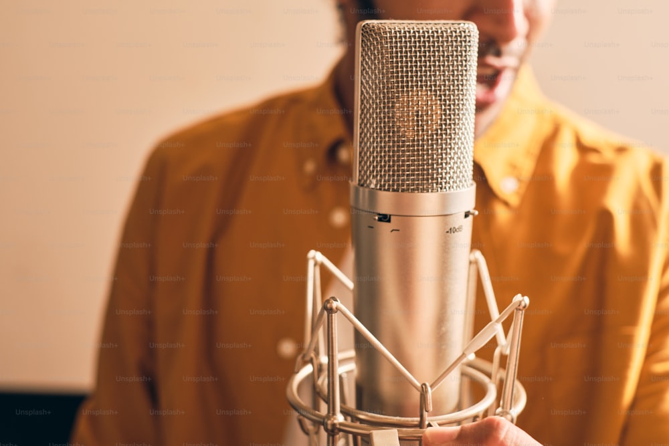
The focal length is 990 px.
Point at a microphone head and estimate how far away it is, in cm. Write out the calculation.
Location: (415, 105)
Edge pixels: (411, 190), (419, 22)
Span in pixels = sqrt((419 - 411)^2 + (190 - 22)^2) = 168 px
Actual span ≈ 7.6 cm
Distance from the camera = focal length * actual span / span in pixels = 990 * 7.6 / 168 = 44.8 cm
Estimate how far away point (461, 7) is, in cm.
59.5
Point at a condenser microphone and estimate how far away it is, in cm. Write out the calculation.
Location: (412, 208)
Edge pixels: (407, 414), (417, 23)
Span in pixels = sqrt((417 - 407)^2 + (414 - 23)^2) = 391 px
Actual span ≈ 17.6 cm
Distance from the camera = focal length * actual span / span in pixels = 990 * 17.6 / 391 = 44.6 cm
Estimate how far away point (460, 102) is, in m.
0.445
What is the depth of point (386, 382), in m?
0.460
